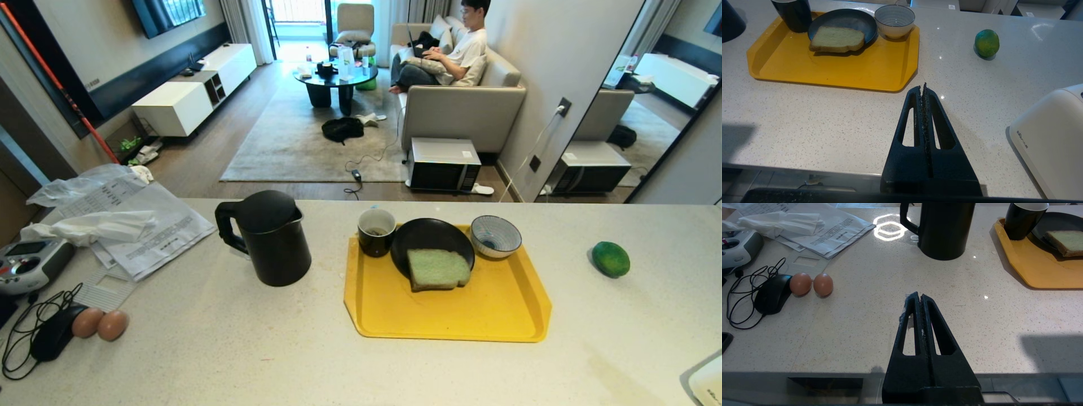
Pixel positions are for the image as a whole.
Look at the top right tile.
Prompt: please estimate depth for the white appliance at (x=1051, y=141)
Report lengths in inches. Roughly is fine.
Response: Roughly 11 inches from the viewpoint.

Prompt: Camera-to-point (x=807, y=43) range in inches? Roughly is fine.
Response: Approximately 20 inches.

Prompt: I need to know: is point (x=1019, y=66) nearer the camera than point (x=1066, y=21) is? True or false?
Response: true

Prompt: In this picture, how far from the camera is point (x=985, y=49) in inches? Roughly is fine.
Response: Somewhere near 19 inches.

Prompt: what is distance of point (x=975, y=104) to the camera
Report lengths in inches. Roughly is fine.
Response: It's 17 inches away.

